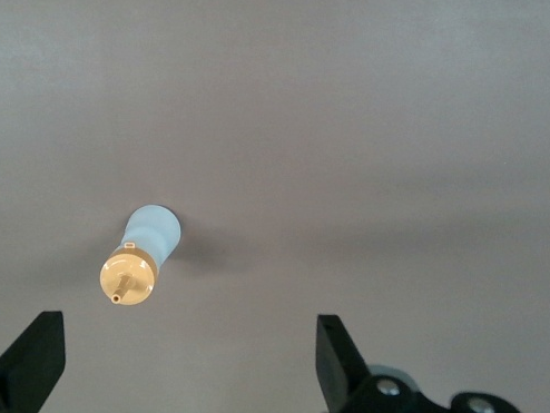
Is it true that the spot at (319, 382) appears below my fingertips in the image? Yes.
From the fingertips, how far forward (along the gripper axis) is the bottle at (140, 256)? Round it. Approximately 25 centimetres.
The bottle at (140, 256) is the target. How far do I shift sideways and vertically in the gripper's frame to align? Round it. Left 6 centimetres, down 6 centimetres.
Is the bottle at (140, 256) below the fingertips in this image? No.
